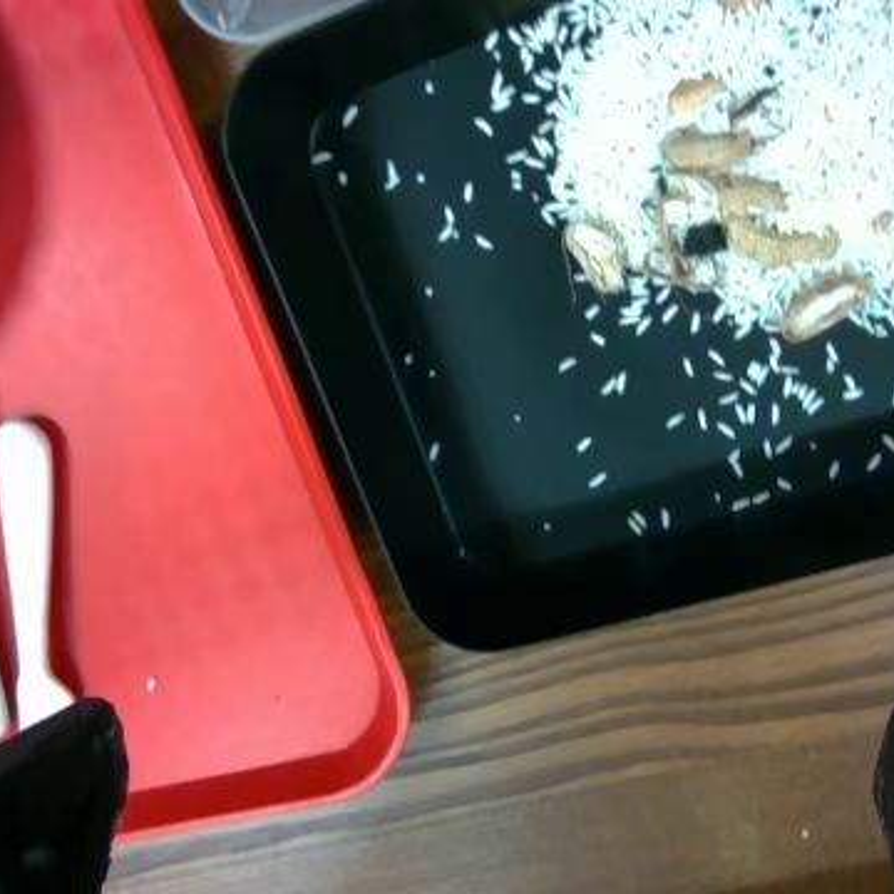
the red tray seen at (100,336) lateral side vs the fingertips ... left
distance, fingertips to the black tray seen at (520,559) (mm) ... 188
remaining stroke from the gripper tips to the red tray seen at (100,336) (mm) ... 198
